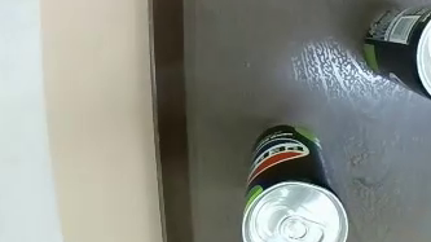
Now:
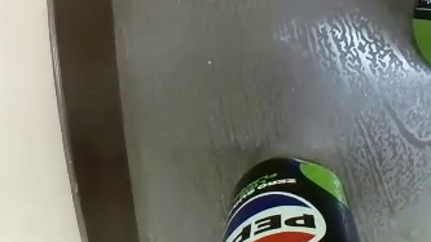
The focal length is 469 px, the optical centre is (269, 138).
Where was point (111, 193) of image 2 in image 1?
[175, 147]
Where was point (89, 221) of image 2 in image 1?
[162, 163]
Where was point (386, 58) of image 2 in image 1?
[348, 67]
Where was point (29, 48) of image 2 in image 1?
[123, 52]
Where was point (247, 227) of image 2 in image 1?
[268, 154]
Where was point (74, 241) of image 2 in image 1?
[142, 183]
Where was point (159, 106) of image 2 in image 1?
[209, 93]
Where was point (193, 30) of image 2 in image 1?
[233, 47]
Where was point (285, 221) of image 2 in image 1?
[287, 148]
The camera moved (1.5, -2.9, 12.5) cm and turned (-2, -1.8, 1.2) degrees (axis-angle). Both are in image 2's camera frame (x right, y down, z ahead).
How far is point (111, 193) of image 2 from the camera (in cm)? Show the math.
Match in image 1: (175, 147)
Lens distortion: too large to triangulate
Estimated depth ~ 19.9 cm
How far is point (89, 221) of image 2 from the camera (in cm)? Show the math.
Match in image 1: (162, 163)
Lens distortion: too large to triangulate
Estimated depth ~ 19.0 cm
